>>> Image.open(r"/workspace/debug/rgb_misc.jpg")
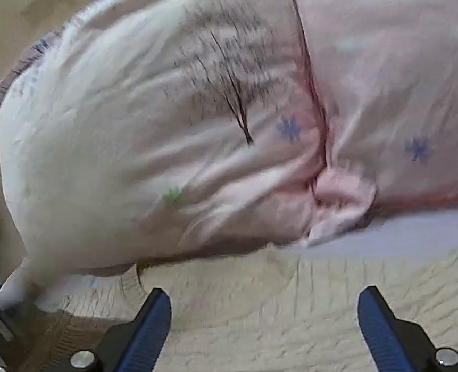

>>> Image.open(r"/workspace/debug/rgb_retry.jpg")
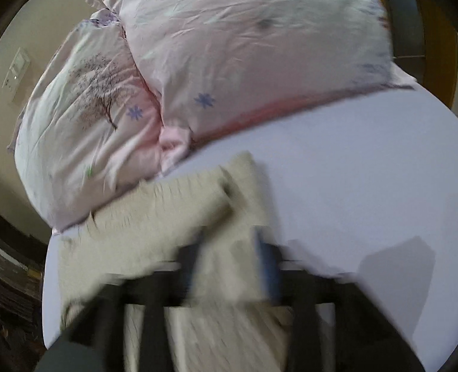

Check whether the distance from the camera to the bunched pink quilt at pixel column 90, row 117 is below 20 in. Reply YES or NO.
YES
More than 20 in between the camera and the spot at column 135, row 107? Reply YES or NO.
NO
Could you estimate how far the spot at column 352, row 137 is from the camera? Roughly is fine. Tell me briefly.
I'd estimate 7 in.
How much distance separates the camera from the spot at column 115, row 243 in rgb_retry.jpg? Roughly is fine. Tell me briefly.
I'd say 9 in.
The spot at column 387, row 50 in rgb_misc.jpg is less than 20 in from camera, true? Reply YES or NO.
YES
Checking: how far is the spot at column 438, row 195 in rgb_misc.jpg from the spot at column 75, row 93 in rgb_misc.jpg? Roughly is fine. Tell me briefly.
Roughly 14 in in a straight line.
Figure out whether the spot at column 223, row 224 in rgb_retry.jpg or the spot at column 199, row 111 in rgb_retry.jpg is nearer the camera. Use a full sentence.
The nearer one is the spot at column 223, row 224 in rgb_retry.jpg.
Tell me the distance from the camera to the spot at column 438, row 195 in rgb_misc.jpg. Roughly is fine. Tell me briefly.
It's 9 in away.
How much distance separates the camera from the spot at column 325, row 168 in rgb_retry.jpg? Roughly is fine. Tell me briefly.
Roughly 7 in from the viewpoint.
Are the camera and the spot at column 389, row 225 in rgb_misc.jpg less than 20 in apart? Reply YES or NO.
YES
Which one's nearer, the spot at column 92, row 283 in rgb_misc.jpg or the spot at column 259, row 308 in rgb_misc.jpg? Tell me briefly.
The spot at column 259, row 308 in rgb_misc.jpg, it seems.
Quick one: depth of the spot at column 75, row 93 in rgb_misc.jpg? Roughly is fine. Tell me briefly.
It's about 12 in away.
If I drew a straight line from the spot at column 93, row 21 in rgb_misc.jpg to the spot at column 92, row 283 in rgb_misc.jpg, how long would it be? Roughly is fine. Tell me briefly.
That's roughly 12 in.
